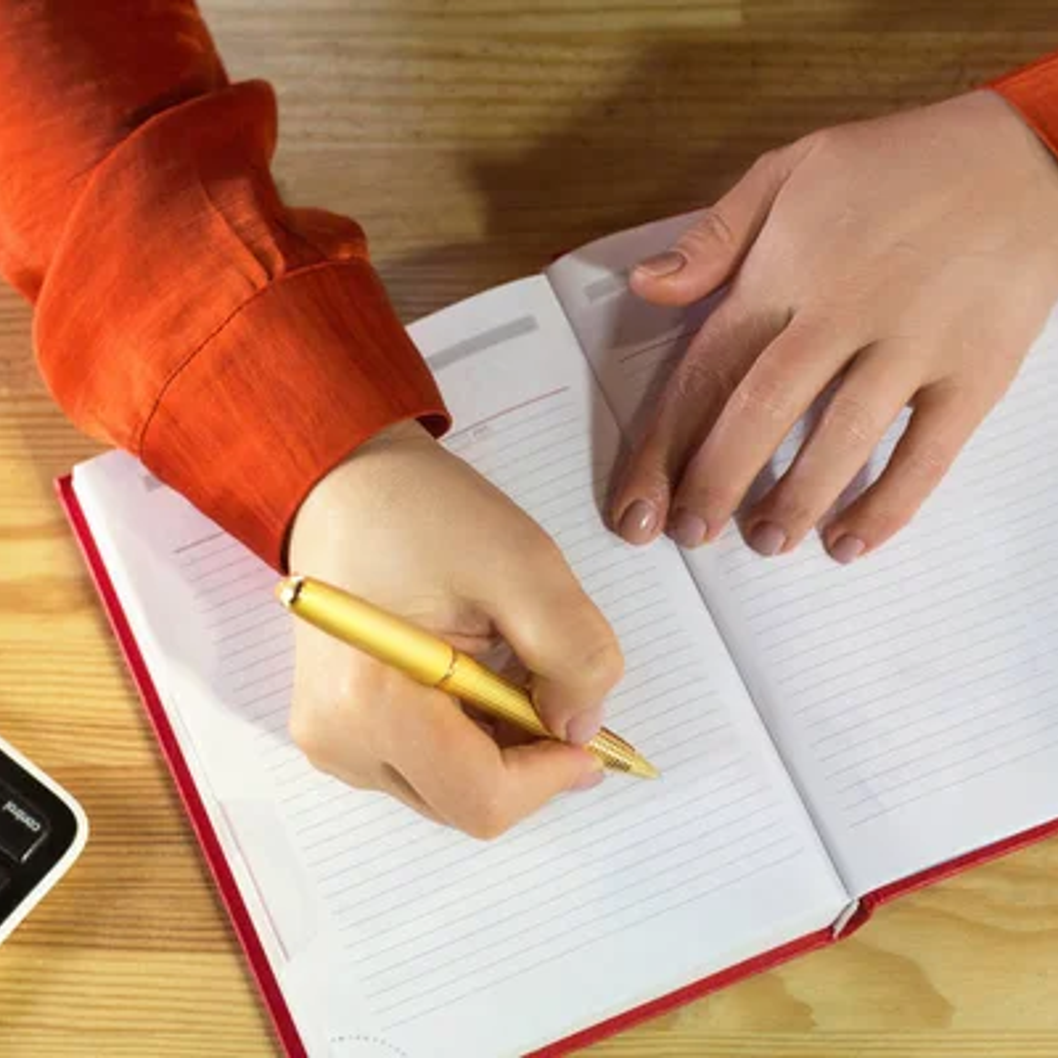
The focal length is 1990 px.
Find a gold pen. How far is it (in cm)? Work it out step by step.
Pixel: (437, 665)
Opposite edges: (279, 585), (657, 776)
Apparent size = sqrt((657 - 279)**2 + (776 - 585)**2) = 424 px
Physical size ~ 11.4 cm
Distance from the camera = focal length * physical size / apparent size = 1990 * 11.4 / 424 = 53.5 cm
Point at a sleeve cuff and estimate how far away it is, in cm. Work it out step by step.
Pixel: (286, 400)
Opposite edges: (183, 493), (390, 305)
Apparent size = sqrt((390 - 183)**2 + (493 - 305)**2) = 280 px
Physical size ~ 8.4 cm
Distance from the camera = focal length * physical size / apparent size = 1990 * 8.4 / 280 = 59.7 cm
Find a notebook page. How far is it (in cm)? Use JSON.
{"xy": [985, 604], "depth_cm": 61.6}
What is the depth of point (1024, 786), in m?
0.599
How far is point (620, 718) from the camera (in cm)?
60.1
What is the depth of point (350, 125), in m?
0.671
